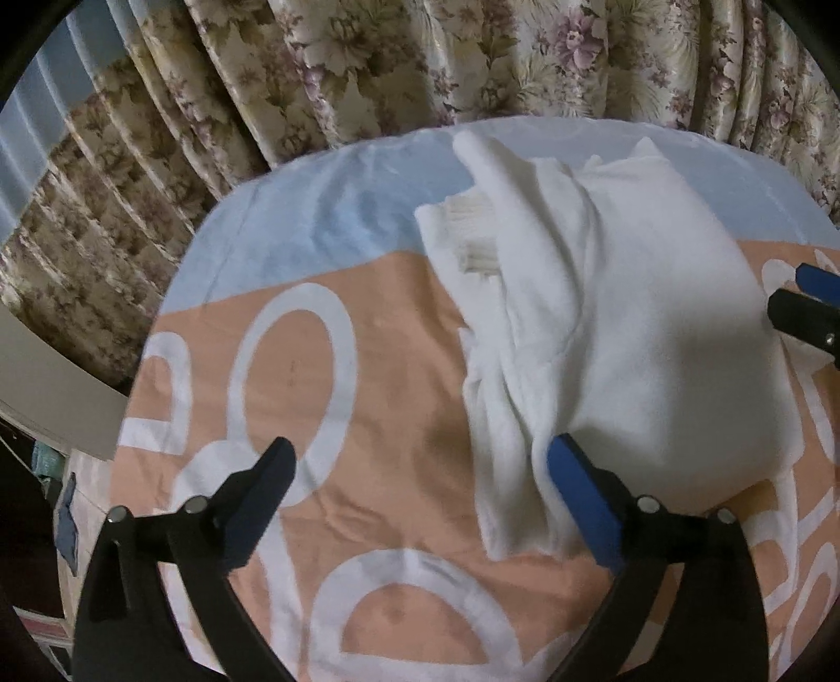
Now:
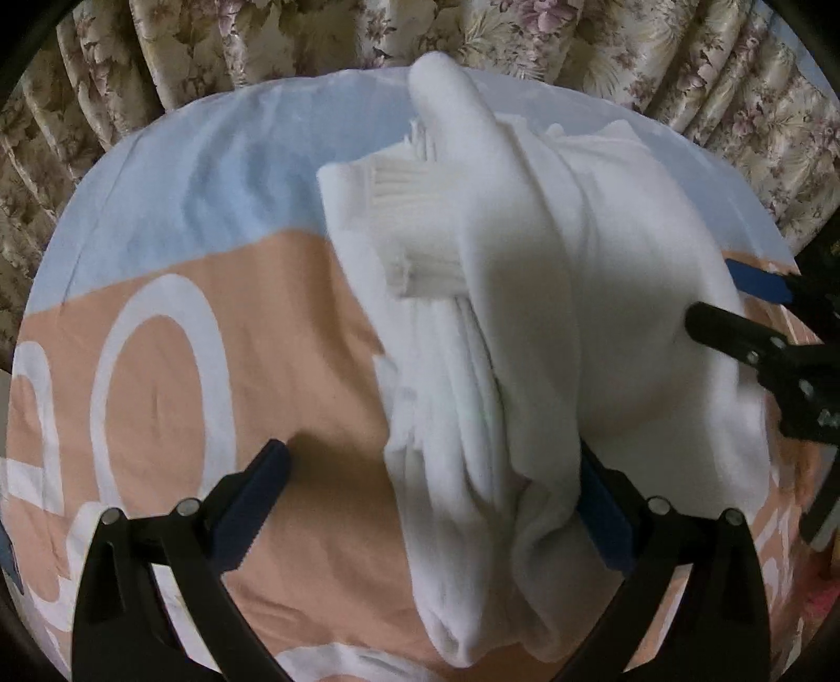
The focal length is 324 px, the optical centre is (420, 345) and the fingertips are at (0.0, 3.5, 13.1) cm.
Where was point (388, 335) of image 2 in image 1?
[466, 312]
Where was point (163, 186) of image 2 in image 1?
[291, 222]
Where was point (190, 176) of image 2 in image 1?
[314, 215]
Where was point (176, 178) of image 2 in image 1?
[302, 217]
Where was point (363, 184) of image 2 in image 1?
[445, 217]
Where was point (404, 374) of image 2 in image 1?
[477, 335]
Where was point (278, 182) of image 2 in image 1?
[386, 219]
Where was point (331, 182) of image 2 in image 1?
[425, 218]
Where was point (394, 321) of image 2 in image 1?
[471, 301]
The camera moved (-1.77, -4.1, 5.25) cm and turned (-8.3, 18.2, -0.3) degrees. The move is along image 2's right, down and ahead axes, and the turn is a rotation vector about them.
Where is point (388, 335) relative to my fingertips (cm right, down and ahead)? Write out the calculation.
In image 1: (466, 312)
Lens distortion: small
With the camera's turn undone = (466, 312) rotated by (8.3, -18.2, 0.3) degrees = (362, 263)
Shift in y = 263 - 335 = -72 px
Pixels from centre = 263 - 345 = -82 px
Depth = (focal length * move down - pixels from centre * move ahead) / shift = (324 * (-4.1) - (-82) * 5.25) / (-72) = (-1328.4 - (-430.5)) / (-72) = -897.9 / (-72) = 12.5 cm
Right of the camera = (x - centre x) * depth / focal length = (388 - 420) * 12.5 / 324 = -1.2 cm
Down from the camera = (y - centre y) * depth / focal length = (335 - 345) * 12.5 / 324 = -0.4 cm
From the fingertips = (right, down, depth) - fingertips = (-1.2, -0.4, 12.5) - (0.0, 3.5, 13.1) = (-1.2, -3.9, -0.6) cm
Would the fingertips close on that exact spot? no
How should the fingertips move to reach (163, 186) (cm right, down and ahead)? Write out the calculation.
In image 1: (291, 222)
Lens distortion: too large to triangulate
Depth by eye ≈ 15.5 cm
Right of the camera ≈ -18.4 cm
Down from the camera ≈ -11.4 cm
From the fingertips = (right, down, depth) - fingertips = (-18.4, -11.4, 15.5) - (0.0, 3.5, 13.1) = (-18.4, -14.9, 2.4) cm
Would the fingertips close on that exact spot? no
